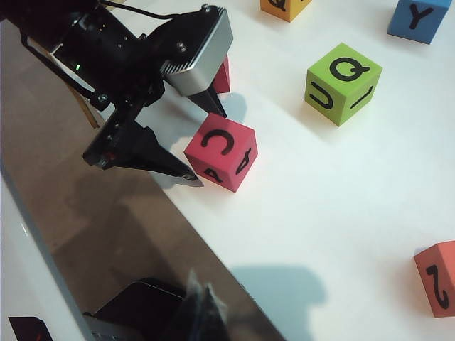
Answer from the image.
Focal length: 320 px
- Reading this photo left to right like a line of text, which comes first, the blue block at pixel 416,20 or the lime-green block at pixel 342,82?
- the lime-green block
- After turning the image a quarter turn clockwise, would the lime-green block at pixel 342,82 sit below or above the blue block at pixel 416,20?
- above
